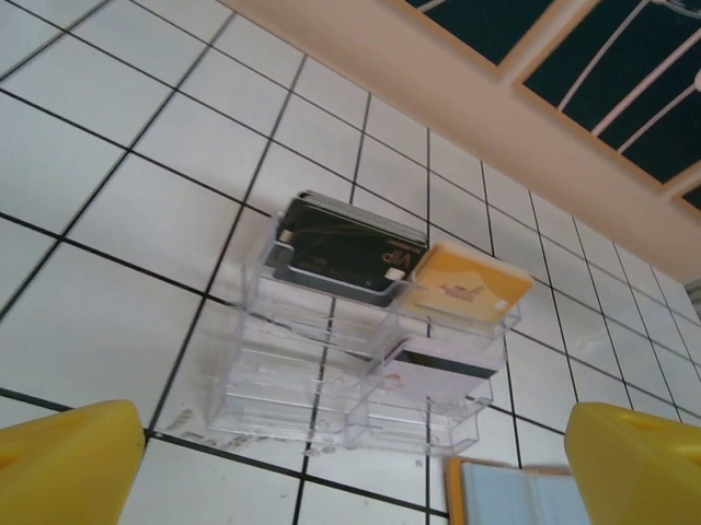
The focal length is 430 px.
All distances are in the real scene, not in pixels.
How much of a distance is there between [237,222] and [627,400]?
0.490 meters

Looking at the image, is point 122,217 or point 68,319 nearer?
point 68,319

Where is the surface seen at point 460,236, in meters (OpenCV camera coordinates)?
(0.134, -0.034, 0.519)

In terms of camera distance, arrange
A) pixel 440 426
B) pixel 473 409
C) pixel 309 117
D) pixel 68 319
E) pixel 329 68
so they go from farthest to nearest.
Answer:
pixel 329 68, pixel 309 117, pixel 473 409, pixel 440 426, pixel 68 319

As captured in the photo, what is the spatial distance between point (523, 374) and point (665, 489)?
40.3 cm

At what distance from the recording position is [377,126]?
55.9cm

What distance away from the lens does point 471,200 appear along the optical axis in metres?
0.578

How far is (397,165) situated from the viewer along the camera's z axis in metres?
0.533

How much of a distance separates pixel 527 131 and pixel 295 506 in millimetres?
595

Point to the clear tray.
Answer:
(275, 395)

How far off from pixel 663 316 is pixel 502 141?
0.384 meters

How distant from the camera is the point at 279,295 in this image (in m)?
0.343

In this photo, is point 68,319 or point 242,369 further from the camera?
point 242,369

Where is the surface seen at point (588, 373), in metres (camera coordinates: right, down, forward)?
(0.279, 0.126, 0.498)

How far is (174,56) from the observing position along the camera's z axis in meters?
0.436

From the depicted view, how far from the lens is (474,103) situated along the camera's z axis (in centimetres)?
61.9

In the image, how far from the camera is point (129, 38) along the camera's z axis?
1.368ft

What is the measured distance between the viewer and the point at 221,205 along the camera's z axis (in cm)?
36.4
